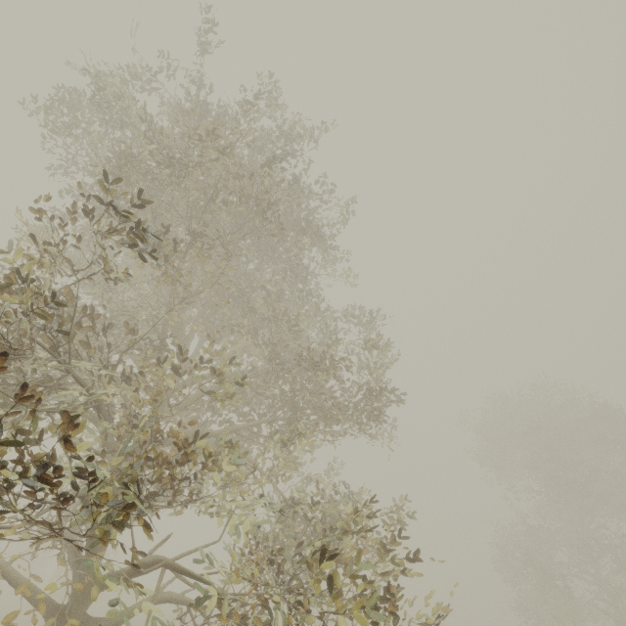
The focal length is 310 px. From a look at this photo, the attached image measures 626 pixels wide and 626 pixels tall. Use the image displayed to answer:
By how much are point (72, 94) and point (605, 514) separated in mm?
32718

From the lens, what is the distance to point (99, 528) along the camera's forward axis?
2.31 metres

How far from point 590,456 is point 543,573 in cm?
775

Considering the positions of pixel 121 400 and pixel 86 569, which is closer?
pixel 121 400

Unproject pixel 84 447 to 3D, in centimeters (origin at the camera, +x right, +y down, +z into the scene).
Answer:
(-192, 113, 263)

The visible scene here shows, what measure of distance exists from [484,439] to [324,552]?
93.8 feet

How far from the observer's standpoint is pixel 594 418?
21.6 m

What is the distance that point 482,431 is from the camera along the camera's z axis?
26656 mm

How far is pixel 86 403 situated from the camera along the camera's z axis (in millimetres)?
4602

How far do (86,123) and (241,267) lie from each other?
4.82 m

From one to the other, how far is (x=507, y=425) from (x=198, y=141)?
30.5 metres

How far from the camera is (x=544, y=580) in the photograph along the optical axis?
18.2 metres

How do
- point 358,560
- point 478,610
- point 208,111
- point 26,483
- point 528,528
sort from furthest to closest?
point 478,610, point 528,528, point 208,111, point 358,560, point 26,483

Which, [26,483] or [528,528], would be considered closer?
[26,483]

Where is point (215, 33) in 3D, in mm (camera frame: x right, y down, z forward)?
(-2183, -6263, 7020)

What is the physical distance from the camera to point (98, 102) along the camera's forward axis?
6.24 meters

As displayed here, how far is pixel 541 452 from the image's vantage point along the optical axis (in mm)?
22766

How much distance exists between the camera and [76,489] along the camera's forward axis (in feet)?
7.63

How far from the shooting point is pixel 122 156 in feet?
19.3

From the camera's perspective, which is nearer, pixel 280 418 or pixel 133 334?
pixel 133 334

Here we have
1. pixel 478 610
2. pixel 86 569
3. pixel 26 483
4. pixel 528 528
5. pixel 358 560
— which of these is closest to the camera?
pixel 26 483
